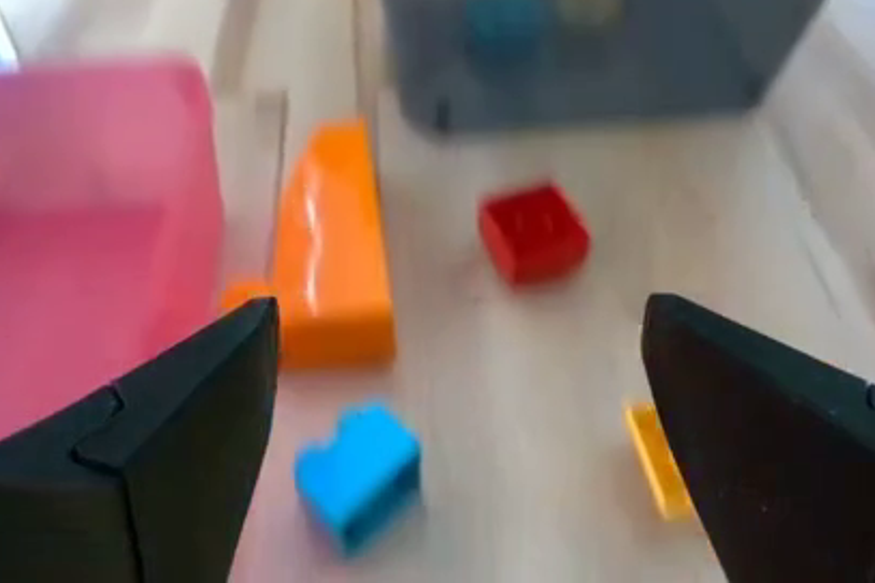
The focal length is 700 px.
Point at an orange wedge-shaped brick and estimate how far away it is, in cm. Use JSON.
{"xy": [327, 285], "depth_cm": 23.2}
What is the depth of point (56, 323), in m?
0.26
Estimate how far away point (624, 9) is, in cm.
27.1
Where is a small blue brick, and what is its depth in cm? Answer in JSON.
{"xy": [357, 474], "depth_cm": 18.8}
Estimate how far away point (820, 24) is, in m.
0.37
